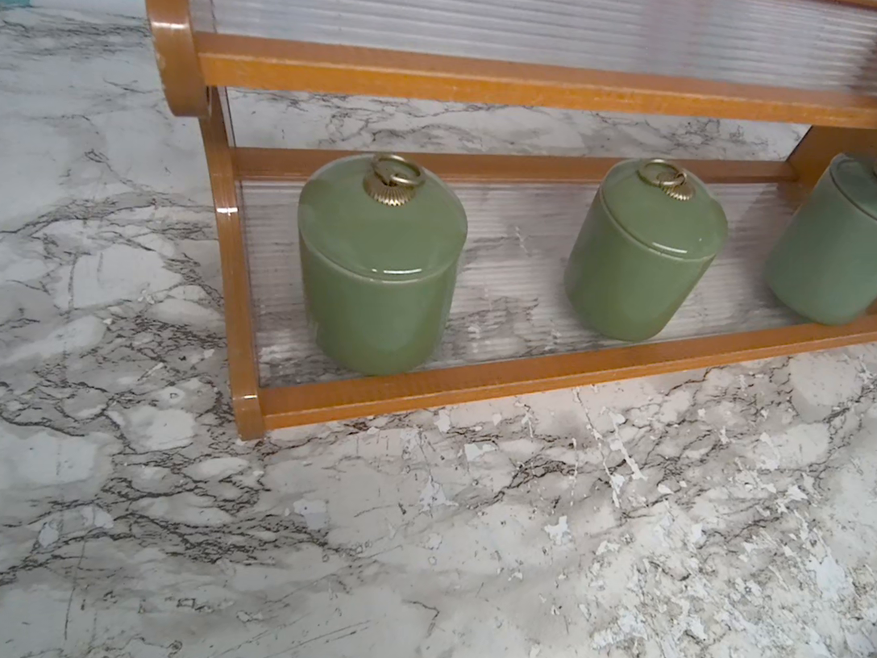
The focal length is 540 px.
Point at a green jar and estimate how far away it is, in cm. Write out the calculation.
Location: (384, 221)
Endpoints: (378, 155), (391, 373)
Size in the image = √((391 − 378)² + (373 − 155)²) = 218 px
Physical size ≈ 9.6 cm
Depth = focal length × physical size / size in the image = 540 × 9.6 / 218 = 23.8 cm
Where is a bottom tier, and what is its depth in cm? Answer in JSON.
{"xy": [518, 345], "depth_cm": 33.9}
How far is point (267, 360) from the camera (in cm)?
28.8
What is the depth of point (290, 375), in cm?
28.5
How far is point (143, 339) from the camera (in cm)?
28.2
